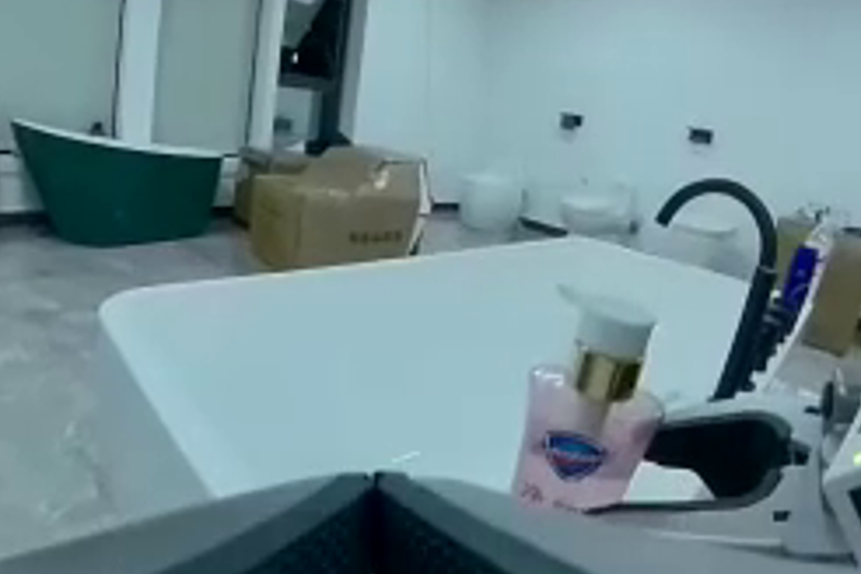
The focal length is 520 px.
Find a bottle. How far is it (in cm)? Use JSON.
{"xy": [586, 428], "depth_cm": 25.2}
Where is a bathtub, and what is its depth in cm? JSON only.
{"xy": [106, 194], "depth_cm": 269.9}
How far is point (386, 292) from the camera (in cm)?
99.7
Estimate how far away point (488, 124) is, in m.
5.01
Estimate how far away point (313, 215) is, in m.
2.60
